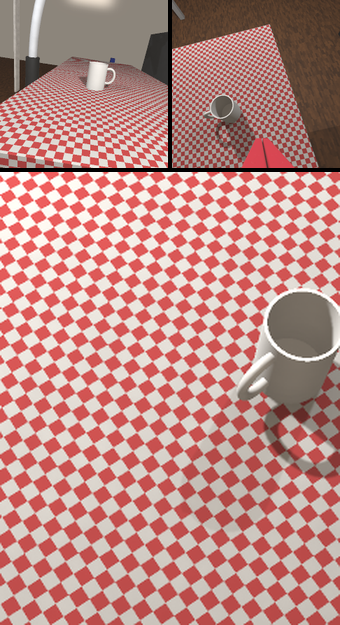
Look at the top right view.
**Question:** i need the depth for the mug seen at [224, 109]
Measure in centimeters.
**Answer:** ~48.4 cm

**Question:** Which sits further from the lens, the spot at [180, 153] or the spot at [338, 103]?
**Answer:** the spot at [338, 103]

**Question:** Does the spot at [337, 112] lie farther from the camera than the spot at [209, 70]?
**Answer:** yes

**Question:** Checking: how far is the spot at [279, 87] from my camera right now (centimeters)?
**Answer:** ~49.4 cm

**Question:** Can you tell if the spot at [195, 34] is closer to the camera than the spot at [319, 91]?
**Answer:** no

